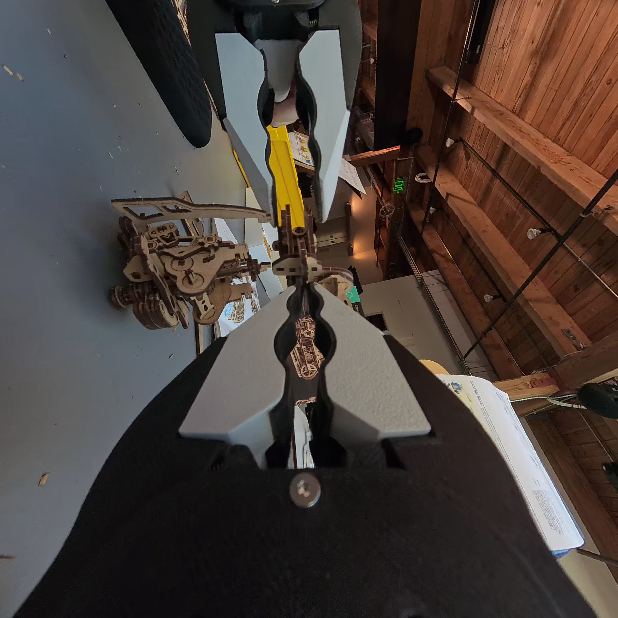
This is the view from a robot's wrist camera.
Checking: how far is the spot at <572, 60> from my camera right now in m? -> Roughly 2.34m.
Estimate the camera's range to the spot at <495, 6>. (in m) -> Roughly 2.97m.
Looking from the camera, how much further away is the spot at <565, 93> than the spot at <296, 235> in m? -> Roughly 2.30m.
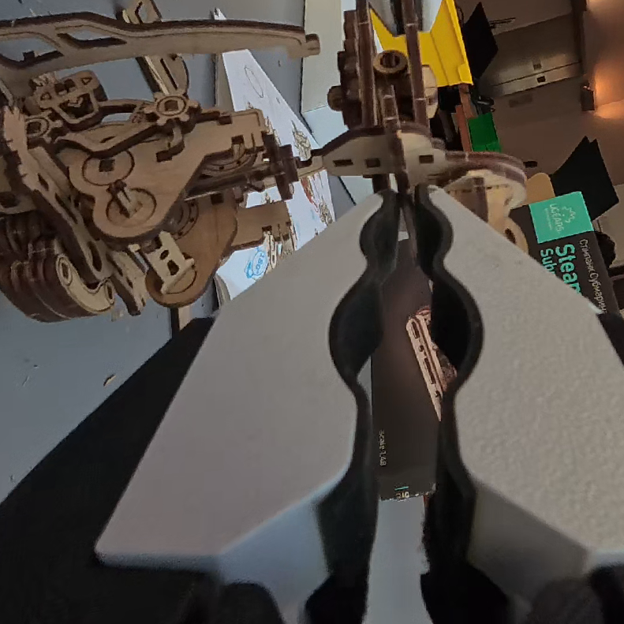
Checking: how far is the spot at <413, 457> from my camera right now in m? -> Roughly 0.40m.
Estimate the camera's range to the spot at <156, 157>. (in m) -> Roughly 0.15m.
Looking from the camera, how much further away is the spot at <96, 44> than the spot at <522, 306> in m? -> Roughly 0.05m.
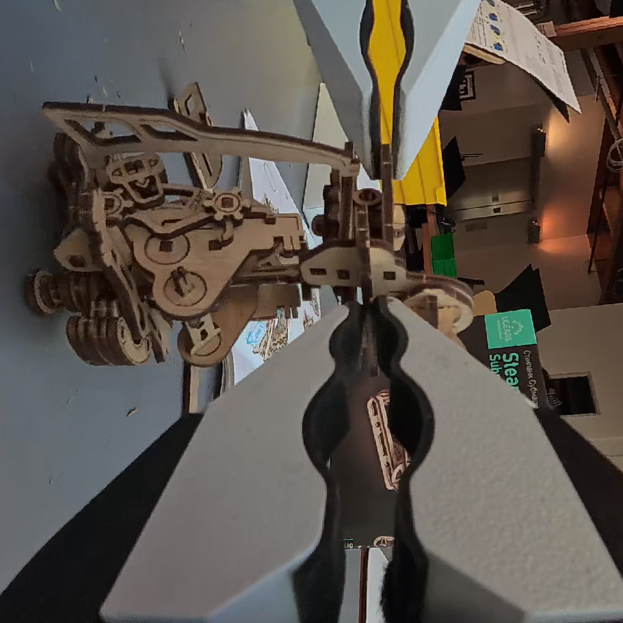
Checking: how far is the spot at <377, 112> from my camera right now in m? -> Roughly 0.17m.
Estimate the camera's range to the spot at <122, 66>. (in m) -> Roughly 0.23m.
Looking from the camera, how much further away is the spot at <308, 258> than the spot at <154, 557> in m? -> Roughly 0.08m.
